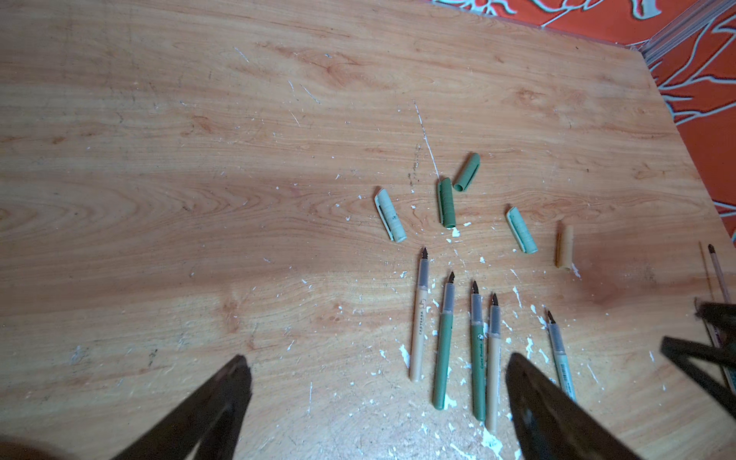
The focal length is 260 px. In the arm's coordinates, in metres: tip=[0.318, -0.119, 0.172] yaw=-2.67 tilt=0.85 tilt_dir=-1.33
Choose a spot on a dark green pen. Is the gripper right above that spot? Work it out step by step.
Dark green pen: at (479, 358)
Spot straight below the gripper: (328, 342)
Gap right in the image ≈ 0.152 m
Gap up in the image ≈ -0.016 m
Image right, in the arm's axes = (cos(yaw), sin(yaw)) = (cos(-2.67), sin(-2.67)) = (-0.891, -0.454)
Image up, in the arm's axes = (-sin(yaw), cos(yaw)) = (0.454, -0.891)
Move = gap right × image right + gap up × image up = 0.152 × (-0.891, -0.454) + (-0.016) × (0.454, -0.891) = (-0.143, -0.055) m
New position = tip + move = (0.318, -0.119) + (-0.143, -0.055) = (0.175, -0.174) m
Length of the move = √((-0.143)² + (-0.055)²) = 0.153 m
Lined up (within 0.02 m)? 0.153 ≥ 0.02, so no
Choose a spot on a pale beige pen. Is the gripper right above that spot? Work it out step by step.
Pale beige pen: at (418, 331)
Spot straight below the gripper: (328, 342)
Gap right in the image ≈ 0.086 m
Gap up in the image ≈ 0.009 m
Image right, in the arm's axes = (cos(yaw), sin(yaw)) = (cos(-2.67), sin(-2.67)) = (-0.891, -0.454)
Image up, in the arm's axes = (-sin(yaw), cos(yaw)) = (0.454, -0.891)
Move = gap right × image right + gap up × image up = 0.086 × (-0.891, -0.454) + 0.009 × (0.454, -0.891) = (-0.073, -0.047) m
New position = tip + move = (0.318, -0.119) + (-0.073, -0.047) = (0.245, -0.166) m
Length of the move = √((-0.073)² + (-0.047)²) = 0.087 m
Lined up (within 0.02 m)? 0.087 ≥ 0.02, so no
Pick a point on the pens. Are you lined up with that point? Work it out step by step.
Pens: at (443, 350)
Spot straight below the gripper: (328, 342)
Gap right in the image ≈ 0.113 m
Gap up in the image ≈ -0.008 m
Image right, in the arm's axes = (cos(yaw), sin(yaw)) = (cos(-2.67), sin(-2.67)) = (-0.891, -0.454)
Image up, in the arm's axes = (-sin(yaw), cos(yaw)) = (0.454, -0.891)
Move = gap right × image right + gap up × image up = 0.113 × (-0.891, -0.454) + (-0.008) × (0.454, -0.891) = (-0.104, -0.044) m
New position = tip + move = (0.318, -0.119) + (-0.104, -0.044) = (0.214, -0.163) m
Length of the move = √((-0.104)² + (-0.044)²) = 0.113 m
Lined up (within 0.02 m)? 0.113 ≥ 0.02, so no
